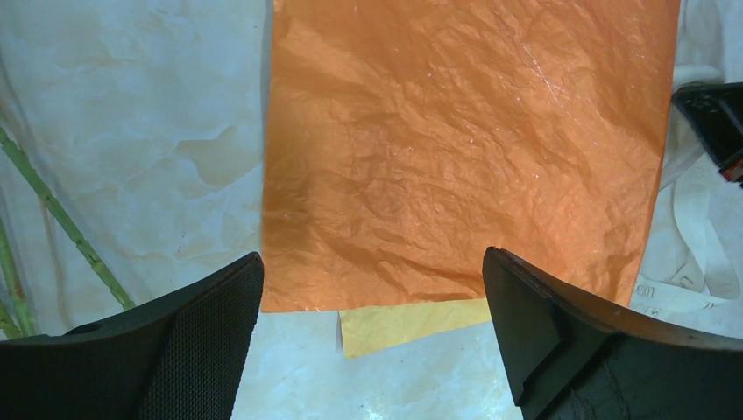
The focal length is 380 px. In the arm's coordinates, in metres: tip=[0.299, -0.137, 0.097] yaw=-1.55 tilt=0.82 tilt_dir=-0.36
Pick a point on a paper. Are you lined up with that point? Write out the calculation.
Paper: pixel (468, 113)
Spot straight below the gripper: (326, 227)
Gap right in the image ≈ 0.090 m
Gap up in the image ≈ 0.070 m
Image right, in the arm's axes = (cos(yaw), sin(yaw)) = (cos(-1.55), sin(-1.55)) = (0.021, -1.000)
Image up, in the arm's axes = (-sin(yaw), cos(yaw)) = (1.000, 0.021)
Move = gap right * image right + gap up * image up = 0.090 * (0.021, -1.000) + 0.070 * (1.000, 0.021) = (0.072, -0.089) m
New position = tip + move = (0.299, -0.137) + (0.072, -0.089) = (0.371, -0.226) m
Length of the move = sqrt(0.072^2 + (-0.089)^2) = 0.114 m
Lined up (within 0.02 m)? 0.114 >= 0.02, so no
